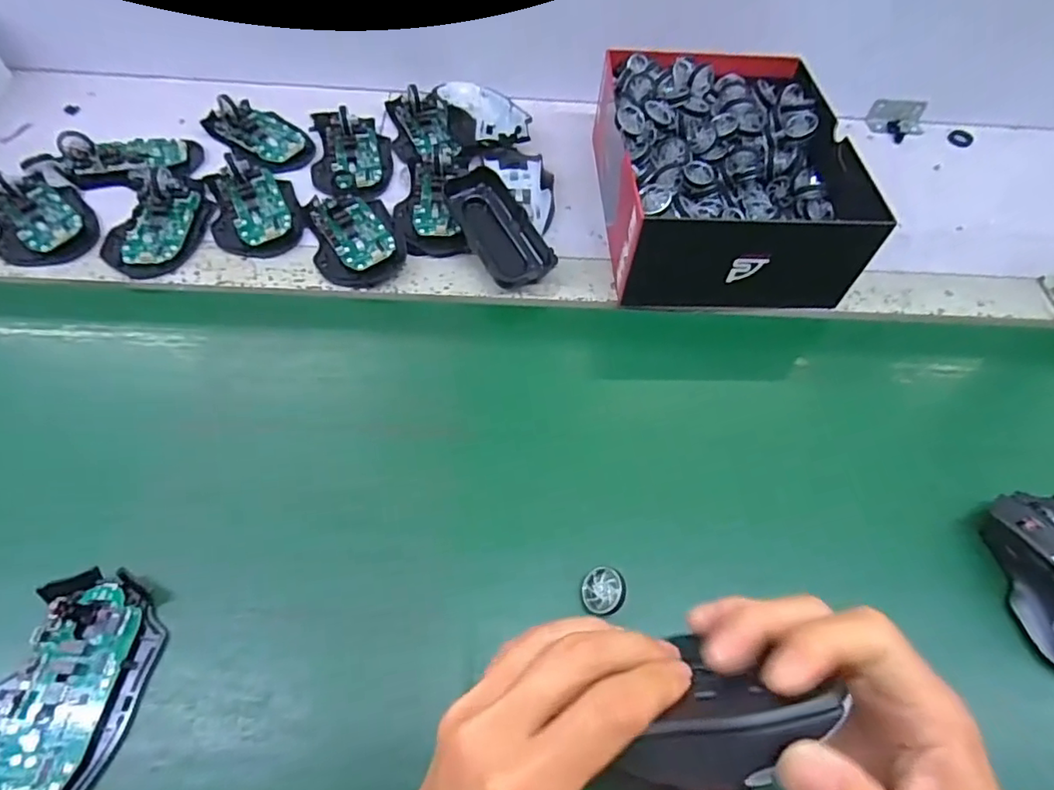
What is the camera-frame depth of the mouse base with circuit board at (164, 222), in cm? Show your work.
Edges: (188, 178), (132, 278)
True span parallel to the image plane ≈ 9.8 cm
Span in pixels = √((188 − 132)² + (278 − 178)²) = 115 px
Focal length ≈ 570 px
Depth = focal length × true span ÷ span in pixels = 570 × 9.8 ÷ 115 = 48.6 cm
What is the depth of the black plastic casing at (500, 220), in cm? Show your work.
Edges: (460, 176), (533, 283)
True span parallel to the image plane ≈ 10.9 cm
Span in pixels = √((533 − 460)² + (283 − 176)²) = 130 px
Depth = focal length × true span ÷ span in pixels = 570 × 10.9 ÷ 130 = 47.8 cm
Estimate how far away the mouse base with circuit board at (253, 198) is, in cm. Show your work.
Edges: (244, 156), (244, 257)
True span parallel to the image plane ≈ 8.7 cm
Span in pixels = 257 − 156 = 101 px
Depth = focal length × true span ÷ span in pixels = 570 × 8.7 ÷ 101 = 49.1 cm
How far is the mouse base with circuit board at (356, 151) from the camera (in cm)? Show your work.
Edges: (343, 105), (343, 194)
True span parallel to the image plane ≈ 8.5 cm
Span in pixels = 194 − 105 = 89 px
Depth = focal length × true span ÷ span in pixels = 570 × 8.5 ÷ 89 = 54.4 cm
